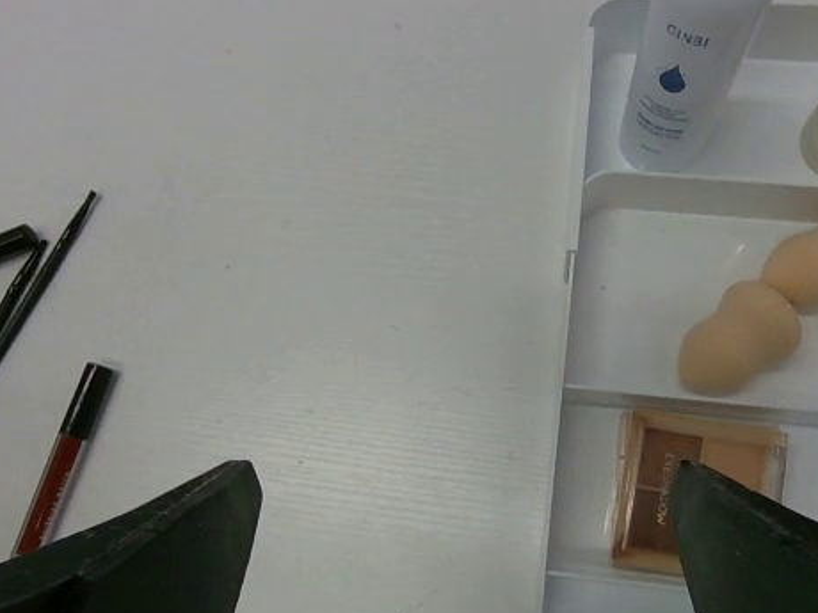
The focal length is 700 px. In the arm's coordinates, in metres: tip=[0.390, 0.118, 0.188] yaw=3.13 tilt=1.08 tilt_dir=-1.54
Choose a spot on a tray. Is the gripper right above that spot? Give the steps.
Tray: at (578, 294)
Spot straight below the gripper: (500, 512)
Error right in the image ≈ 0.041 m
Error up in the image ≈ 0.105 m
Image right, in the arm's axes = (cos(yaw), sin(yaw)) = (cos(3.13), sin(3.13)) = (-1.000, 0.012)
Image up, in the arm's axes = (-sin(yaw), cos(yaw)) = (-0.012, -1.000)
Move = error right × image right + error up × image up = 0.041 × (-1.000, 0.012) + 0.105 × (-0.012, -1.000) = (-0.042, -0.105) m
Target = tip + move = (0.390, 0.118) + (-0.042, -0.105) = (0.348, 0.013) m
Distance to move = √((-0.042)² + (-0.105)²) = 0.113 m
Lined up (within 0.02 m)? 0.113 ≥ 0.02, so no
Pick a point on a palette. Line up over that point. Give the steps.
Palette: at (733, 450)
Spot straight below the gripper: (500, 512)
Error right in the image ≈ 0.103 m
Error up in the image ≈ 0.025 m
Image right, in the arm's axes = (cos(yaw), sin(yaw)) = (cos(3.13), sin(3.13)) = (-1.000, 0.012)
Image up, in the arm's axes = (-sin(yaw), cos(yaw)) = (-0.012, -1.000)
Move = error right × image right + error up × image up = 0.103 × (-1.000, 0.012) + 0.025 × (-0.012, -1.000) = (-0.103, -0.024) m
Target = tip + move = (0.390, 0.118) + (-0.103, -0.024) = (0.287, 0.094) m
Distance to move = √((-0.103)² + (-0.024)²) = 0.106 m
Lined up to begin with (within 0.02 m)? 0.106 ≥ 0.02, so no
